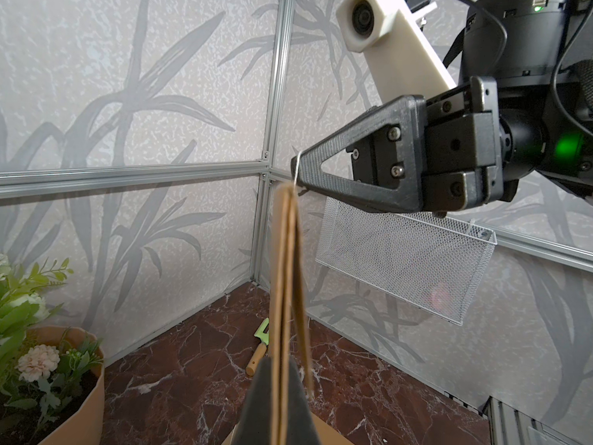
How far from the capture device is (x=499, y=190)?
15.3 centimetres

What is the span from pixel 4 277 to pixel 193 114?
44.1 centimetres

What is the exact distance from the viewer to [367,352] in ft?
2.377

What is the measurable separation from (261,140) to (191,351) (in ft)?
1.951

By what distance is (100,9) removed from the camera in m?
0.396

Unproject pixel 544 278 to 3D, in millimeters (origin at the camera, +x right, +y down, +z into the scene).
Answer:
(508, 107, 578)

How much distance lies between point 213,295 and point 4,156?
1.896ft

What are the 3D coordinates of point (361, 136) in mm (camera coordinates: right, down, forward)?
(38, -48, 158)

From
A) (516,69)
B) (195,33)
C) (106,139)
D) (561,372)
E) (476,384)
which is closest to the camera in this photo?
(516,69)

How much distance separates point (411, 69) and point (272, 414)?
19.6cm

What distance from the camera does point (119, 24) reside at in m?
0.422

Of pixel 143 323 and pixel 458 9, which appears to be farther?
pixel 143 323

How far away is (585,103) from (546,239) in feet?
1.641

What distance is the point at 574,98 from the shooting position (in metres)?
0.195

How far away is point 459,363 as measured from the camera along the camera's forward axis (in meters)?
0.693

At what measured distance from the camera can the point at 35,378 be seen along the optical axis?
30.8 centimetres

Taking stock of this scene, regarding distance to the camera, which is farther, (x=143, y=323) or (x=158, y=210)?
(x=143, y=323)

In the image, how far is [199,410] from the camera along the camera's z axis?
0.493 m

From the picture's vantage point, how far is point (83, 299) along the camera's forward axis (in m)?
0.494

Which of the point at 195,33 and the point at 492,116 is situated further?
the point at 195,33

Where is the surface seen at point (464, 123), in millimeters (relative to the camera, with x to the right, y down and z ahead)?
(89, -50, 148)

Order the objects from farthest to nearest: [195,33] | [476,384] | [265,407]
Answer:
1. [476,384]
2. [195,33]
3. [265,407]

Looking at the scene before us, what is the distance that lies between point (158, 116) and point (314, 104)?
426 millimetres
